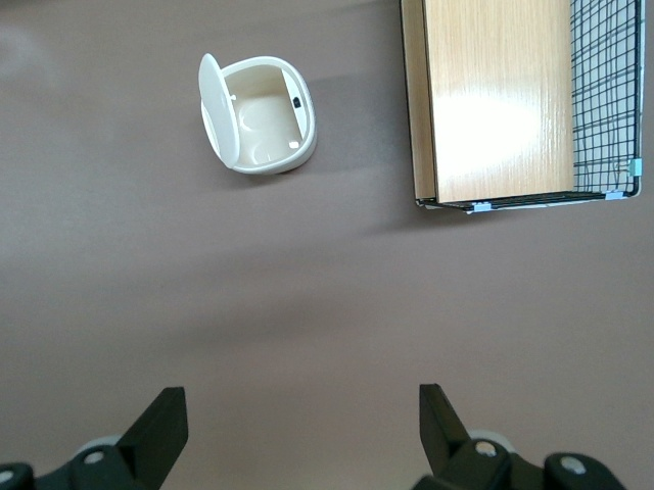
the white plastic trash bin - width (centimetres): 13.5
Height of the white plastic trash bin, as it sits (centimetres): 22.7
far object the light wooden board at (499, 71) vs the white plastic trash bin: white plastic trash bin
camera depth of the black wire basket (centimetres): 37.3
